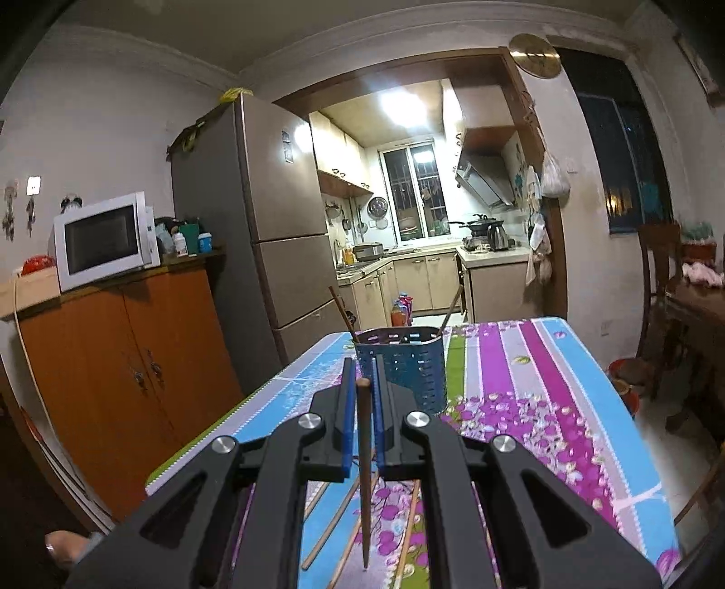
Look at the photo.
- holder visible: yes
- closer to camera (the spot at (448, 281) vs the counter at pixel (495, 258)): the counter at pixel (495, 258)
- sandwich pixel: not in this picture
